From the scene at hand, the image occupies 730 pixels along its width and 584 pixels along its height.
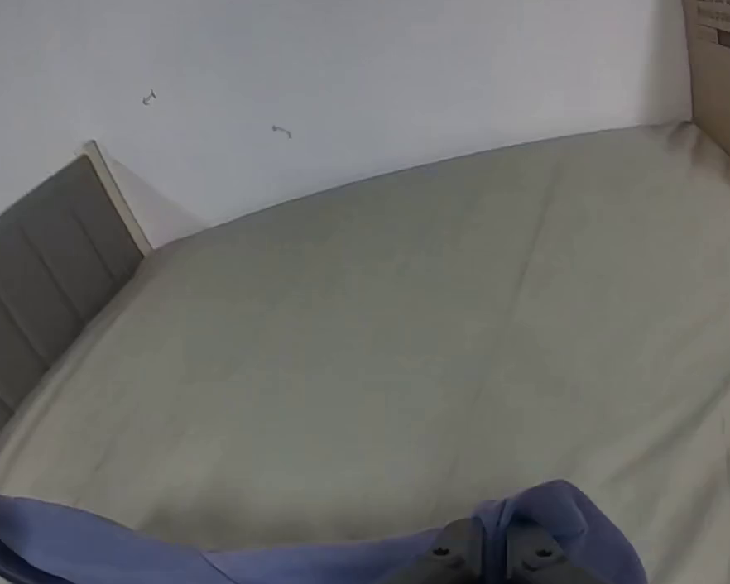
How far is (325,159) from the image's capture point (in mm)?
1119

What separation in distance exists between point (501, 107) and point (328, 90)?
1.263ft

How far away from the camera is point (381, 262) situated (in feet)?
2.287

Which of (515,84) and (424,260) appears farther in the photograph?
(515,84)

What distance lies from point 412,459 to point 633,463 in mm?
181

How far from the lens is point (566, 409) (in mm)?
354

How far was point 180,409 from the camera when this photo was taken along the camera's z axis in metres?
0.590

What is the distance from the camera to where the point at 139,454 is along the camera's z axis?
0.545m

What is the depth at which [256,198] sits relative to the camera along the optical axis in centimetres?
123.1

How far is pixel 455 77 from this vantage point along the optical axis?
0.932 metres

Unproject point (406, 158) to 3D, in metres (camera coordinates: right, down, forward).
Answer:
(0.087, -0.309, 1.065)

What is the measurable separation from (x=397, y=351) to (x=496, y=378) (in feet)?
0.416

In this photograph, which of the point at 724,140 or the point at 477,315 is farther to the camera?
the point at 724,140

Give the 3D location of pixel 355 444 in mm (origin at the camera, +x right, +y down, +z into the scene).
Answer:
(-12, 139, 419)

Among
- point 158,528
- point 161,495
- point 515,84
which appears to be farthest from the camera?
point 515,84

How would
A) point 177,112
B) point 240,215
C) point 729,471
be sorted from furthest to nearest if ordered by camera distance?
point 240,215 → point 177,112 → point 729,471

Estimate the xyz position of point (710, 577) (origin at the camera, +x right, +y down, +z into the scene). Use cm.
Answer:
(20.1, 17.7, 19.4)

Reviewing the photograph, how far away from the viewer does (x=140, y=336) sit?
849 millimetres

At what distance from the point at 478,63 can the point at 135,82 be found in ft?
2.891

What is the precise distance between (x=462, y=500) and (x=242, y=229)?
92.6 centimetres

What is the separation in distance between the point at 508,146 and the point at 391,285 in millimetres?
555

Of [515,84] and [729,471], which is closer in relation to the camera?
[729,471]

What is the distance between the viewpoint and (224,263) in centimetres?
96.8
